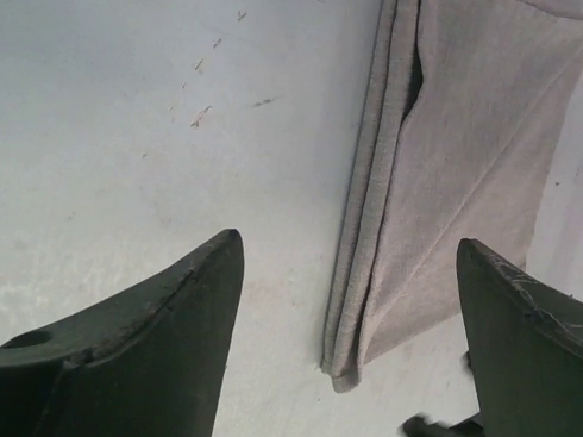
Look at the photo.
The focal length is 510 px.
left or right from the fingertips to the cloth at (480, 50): right
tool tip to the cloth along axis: 19.3 cm
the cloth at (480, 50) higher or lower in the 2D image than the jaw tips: higher
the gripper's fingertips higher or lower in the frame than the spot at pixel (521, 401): higher
